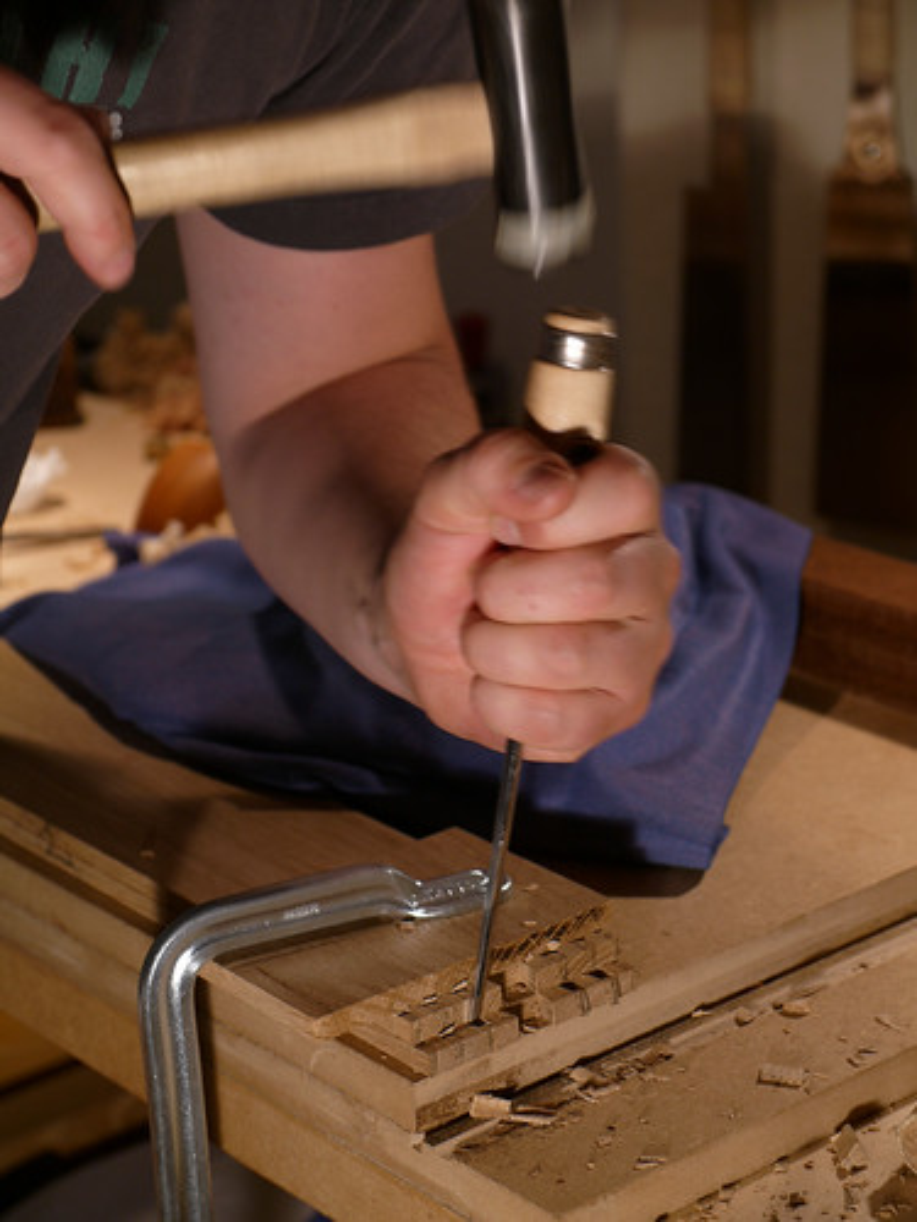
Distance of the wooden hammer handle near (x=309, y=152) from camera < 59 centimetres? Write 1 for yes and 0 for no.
0
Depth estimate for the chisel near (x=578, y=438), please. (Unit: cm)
87.3 centimetres.
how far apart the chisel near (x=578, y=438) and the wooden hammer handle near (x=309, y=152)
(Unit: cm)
12.6 centimetres.
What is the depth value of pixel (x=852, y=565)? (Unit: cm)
124.1 centimetres.
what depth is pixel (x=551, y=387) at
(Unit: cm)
85.7 centimetres.
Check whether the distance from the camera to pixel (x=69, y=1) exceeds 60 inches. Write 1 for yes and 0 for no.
0
